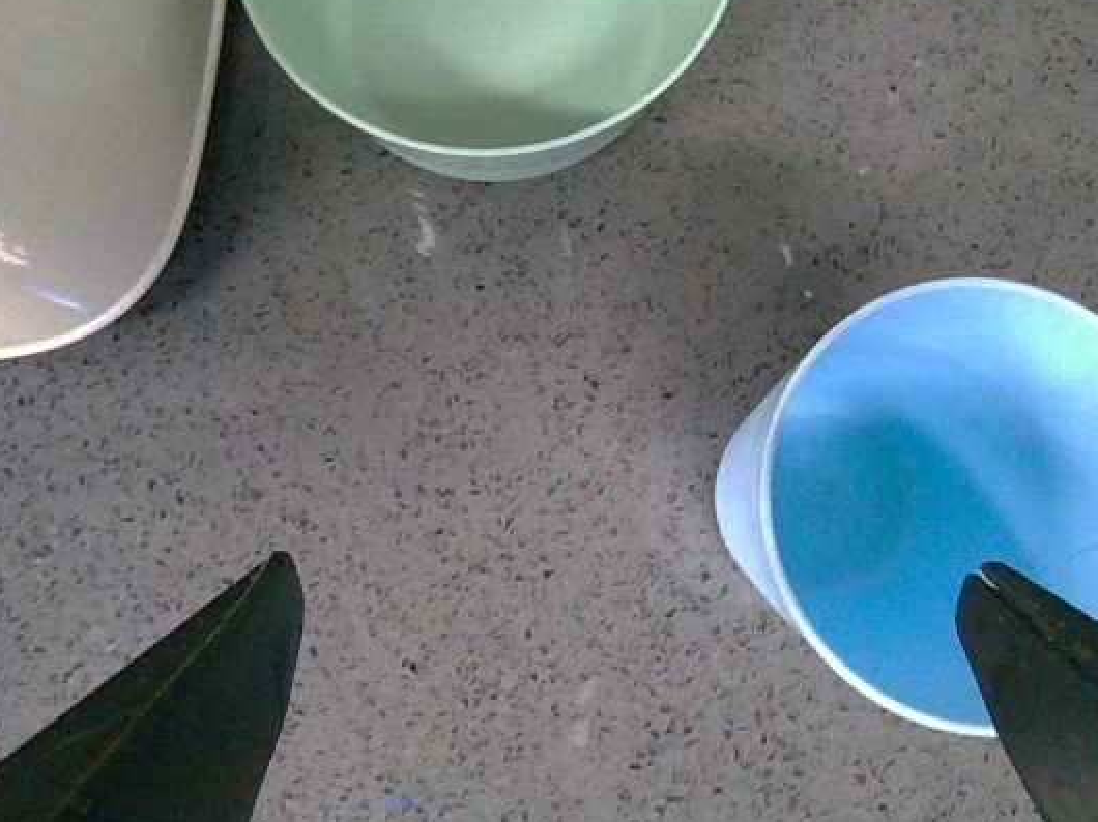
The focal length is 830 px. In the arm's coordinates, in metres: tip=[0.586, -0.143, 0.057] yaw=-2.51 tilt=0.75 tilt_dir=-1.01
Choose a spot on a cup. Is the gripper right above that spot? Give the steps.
Cup: at (1092, 485)
Going straight down, the gripper lands at: (545, 594)
Offset right in the picture: about 0.098 m
Offset up in the picture: about 0.022 m
Picture right, in the arm's axes = (cos(yaw), sin(yaw)) = (cos(-2.51), sin(-2.51)) = (-0.807, -0.590)
Picture up, in the arm's axes = (-sin(yaw), cos(yaw)) = (0.590, -0.807)
Move = offset right * picture right + offset up * picture up = 0.098 * (-0.807, -0.590) + 0.022 * (0.590, -0.807) = (-0.066, -0.076) m
New position = tip + move = (0.586, -0.143) + (-0.066, -0.076) = (0.520, -0.219) m
Distance to move = sqrt((-0.066)^2 + (-0.076)^2) = 0.101 m
Lined up (within 0.02 m)? 0.101 >= 0.02, so no
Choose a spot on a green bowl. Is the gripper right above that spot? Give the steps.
Green bowl: at (494, 38)
Going straight down, the gripper lands at: (545, 594)
Offset right in the picture: about -0.019 m
Offset up in the picture: about 0.147 m
Picture right, in the arm's axes = (cos(yaw), sin(yaw)) = (cos(-2.51), sin(-2.51)) = (-0.807, -0.590)
Picture up, in the arm's axes = (-sin(yaw), cos(yaw)) = (0.590, -0.807)
Move = offset right * picture right + offset up * picture up = -0.019 * (-0.807, -0.590) + 0.147 * (0.590, -0.807) = (0.102, -0.107) m
New position = tip + move = (0.586, -0.143) + (0.102, -0.107) = (0.688, -0.250) m
Distance to move = sqrt(0.102^2 + (-0.107)^2) = 0.148 m
Lined up (within 0.02 m)? 0.148 >= 0.02, so no
